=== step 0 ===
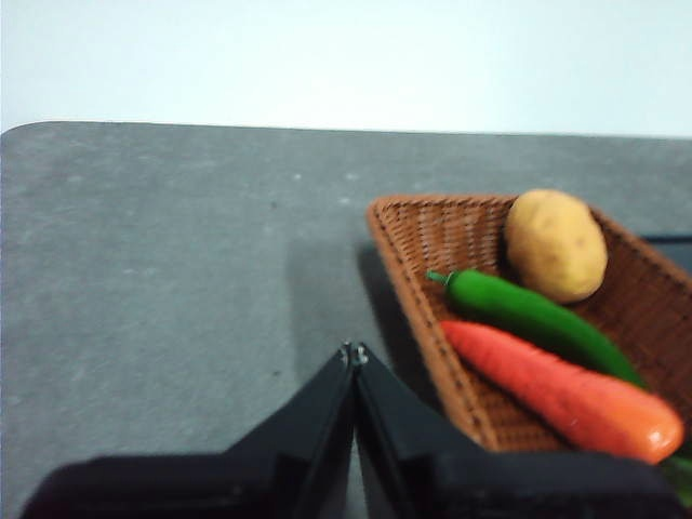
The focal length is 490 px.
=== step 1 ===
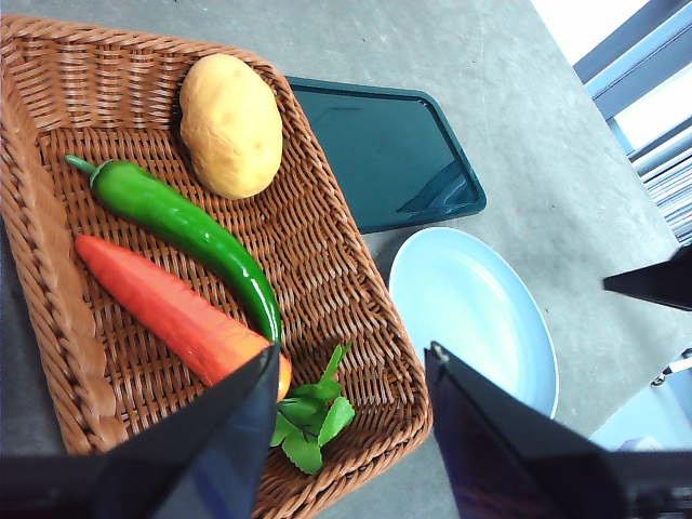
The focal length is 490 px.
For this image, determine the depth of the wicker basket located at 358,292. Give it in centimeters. 32.6
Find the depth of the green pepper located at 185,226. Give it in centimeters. 28.9
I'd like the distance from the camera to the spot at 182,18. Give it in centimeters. 42.3
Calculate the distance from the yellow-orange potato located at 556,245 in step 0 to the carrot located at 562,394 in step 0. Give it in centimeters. 12.7
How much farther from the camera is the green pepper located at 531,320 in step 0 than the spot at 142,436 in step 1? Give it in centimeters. 22.6
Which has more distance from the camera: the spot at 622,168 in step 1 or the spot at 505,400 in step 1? spot at 622,168 in step 1
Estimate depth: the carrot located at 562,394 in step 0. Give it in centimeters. 24.9
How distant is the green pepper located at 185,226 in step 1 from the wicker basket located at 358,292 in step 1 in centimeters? 11.6
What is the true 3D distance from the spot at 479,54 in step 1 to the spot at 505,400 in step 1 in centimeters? 76.0
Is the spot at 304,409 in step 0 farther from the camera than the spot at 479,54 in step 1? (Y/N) N.
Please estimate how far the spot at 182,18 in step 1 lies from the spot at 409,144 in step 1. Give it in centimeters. 24.9
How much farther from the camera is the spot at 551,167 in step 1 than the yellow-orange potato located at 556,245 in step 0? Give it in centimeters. 38.0
